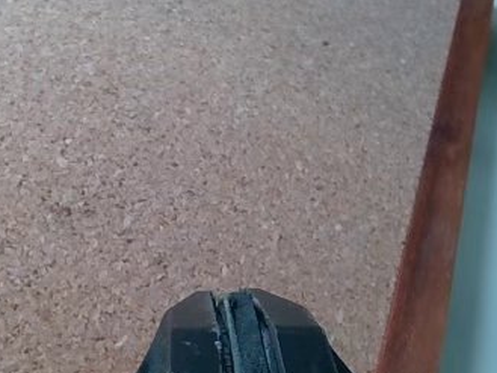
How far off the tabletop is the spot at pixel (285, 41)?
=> 0.000 m
